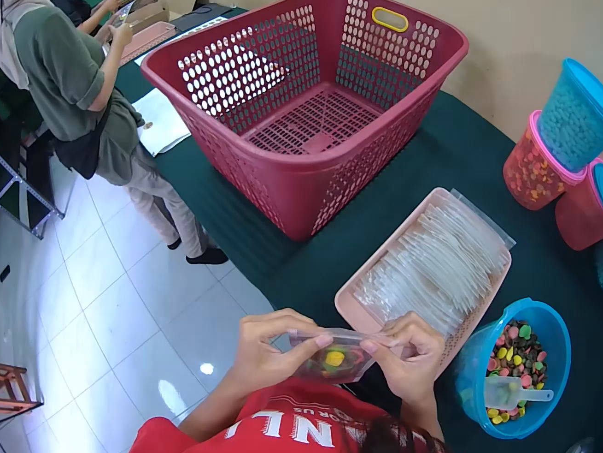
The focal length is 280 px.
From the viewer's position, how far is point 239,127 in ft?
2.19

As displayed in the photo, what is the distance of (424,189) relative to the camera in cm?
54.2

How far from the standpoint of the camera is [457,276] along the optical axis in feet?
1.47

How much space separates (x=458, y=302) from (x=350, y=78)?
0.64 meters

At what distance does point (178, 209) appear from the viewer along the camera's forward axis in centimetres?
108.3

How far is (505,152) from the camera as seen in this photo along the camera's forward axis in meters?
0.64

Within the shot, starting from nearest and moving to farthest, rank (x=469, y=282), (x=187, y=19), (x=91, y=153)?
1. (x=469, y=282)
2. (x=91, y=153)
3. (x=187, y=19)

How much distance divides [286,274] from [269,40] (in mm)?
524

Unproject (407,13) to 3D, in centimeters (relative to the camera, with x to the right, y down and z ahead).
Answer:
(25.5, -47.8, 47.8)

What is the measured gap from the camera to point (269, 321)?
0.801 ft

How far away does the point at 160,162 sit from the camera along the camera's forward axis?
2.189 ft

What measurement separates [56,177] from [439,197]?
2.43 metres

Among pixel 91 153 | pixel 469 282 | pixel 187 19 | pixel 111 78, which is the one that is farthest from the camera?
pixel 187 19

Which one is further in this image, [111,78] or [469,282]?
[111,78]

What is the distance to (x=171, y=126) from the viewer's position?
2.340ft

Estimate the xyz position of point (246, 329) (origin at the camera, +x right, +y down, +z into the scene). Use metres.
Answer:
(-0.049, 0.094, 0.241)

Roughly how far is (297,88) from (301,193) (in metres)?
0.50

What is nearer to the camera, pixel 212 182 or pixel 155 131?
pixel 212 182

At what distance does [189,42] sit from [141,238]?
1296 mm

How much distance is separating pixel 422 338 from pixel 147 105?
94.4 centimetres

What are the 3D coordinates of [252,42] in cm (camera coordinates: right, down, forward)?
(-10.6, -41.3, 53.2)

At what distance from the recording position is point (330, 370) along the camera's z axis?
289 mm
